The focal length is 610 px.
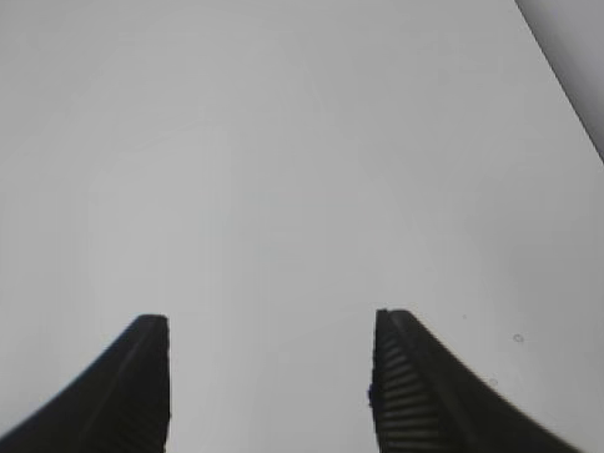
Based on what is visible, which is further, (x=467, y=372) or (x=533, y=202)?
(x=533, y=202)

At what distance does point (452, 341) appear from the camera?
38.2cm

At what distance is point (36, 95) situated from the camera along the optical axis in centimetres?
48.4

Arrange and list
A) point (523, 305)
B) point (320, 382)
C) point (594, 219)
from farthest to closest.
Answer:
point (594, 219), point (523, 305), point (320, 382)

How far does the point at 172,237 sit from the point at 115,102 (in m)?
0.143

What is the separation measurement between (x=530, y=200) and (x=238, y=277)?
223 millimetres

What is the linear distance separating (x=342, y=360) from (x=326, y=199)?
0.125 metres

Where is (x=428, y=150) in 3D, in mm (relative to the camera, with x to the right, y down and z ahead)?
(98, -59, 480)

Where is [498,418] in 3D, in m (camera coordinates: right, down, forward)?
(0.026, 0.025, 0.082)

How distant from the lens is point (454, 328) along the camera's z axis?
1.272 feet

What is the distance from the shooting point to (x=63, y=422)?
0.260 feet

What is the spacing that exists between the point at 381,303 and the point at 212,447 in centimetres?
13.7

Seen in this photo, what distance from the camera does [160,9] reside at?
22.20 inches

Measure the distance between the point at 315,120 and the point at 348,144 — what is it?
3.6 cm

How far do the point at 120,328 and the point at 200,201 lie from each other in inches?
4.28

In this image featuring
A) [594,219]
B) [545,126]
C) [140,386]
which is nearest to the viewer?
[140,386]

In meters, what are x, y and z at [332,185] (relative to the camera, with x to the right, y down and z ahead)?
(0.022, -0.030, 0.451)

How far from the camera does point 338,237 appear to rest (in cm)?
42.3

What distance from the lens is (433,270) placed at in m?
0.413

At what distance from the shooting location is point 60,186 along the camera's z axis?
1.416 feet

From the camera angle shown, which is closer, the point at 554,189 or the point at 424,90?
the point at 554,189

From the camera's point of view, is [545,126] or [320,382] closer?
[320,382]

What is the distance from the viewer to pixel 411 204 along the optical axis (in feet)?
1.462
